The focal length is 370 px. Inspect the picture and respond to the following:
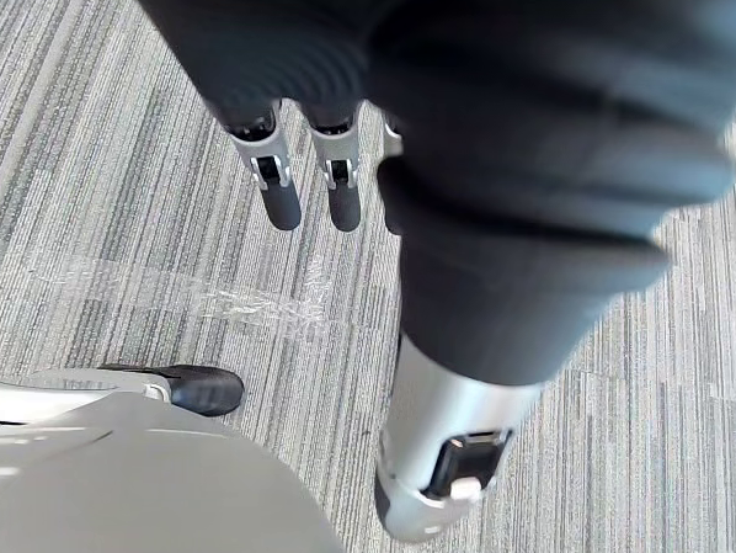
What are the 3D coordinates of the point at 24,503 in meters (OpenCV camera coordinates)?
(-0.107, 0.071, 0.117)

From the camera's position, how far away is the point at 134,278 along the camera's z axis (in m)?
0.539

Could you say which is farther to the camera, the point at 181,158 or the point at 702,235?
the point at 702,235

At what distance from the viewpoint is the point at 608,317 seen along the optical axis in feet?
2.689

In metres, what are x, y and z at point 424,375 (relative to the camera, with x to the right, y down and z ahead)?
(0.012, 0.020, 0.074)

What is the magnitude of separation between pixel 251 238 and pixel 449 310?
573 mm

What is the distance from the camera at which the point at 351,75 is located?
5.9 cm

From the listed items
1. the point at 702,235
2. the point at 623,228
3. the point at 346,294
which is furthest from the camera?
the point at 702,235

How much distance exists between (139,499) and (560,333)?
0.501 ft

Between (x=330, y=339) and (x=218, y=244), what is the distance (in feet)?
0.735

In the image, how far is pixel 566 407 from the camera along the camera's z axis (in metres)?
0.731

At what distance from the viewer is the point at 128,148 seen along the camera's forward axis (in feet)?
1.885

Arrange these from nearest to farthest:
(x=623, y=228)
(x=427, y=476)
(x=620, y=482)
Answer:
1. (x=623, y=228)
2. (x=427, y=476)
3. (x=620, y=482)

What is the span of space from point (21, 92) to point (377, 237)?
1.773 feet

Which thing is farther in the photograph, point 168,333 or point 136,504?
point 168,333

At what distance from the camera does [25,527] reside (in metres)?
0.109

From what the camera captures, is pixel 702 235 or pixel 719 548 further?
pixel 702 235

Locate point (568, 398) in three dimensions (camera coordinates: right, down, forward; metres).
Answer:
(0.412, 0.250, 0.736)

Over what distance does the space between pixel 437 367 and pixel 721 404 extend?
1.265m

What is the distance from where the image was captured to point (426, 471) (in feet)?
0.424

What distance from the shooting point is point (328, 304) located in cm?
61.4

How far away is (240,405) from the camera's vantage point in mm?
545

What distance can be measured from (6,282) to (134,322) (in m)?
0.153
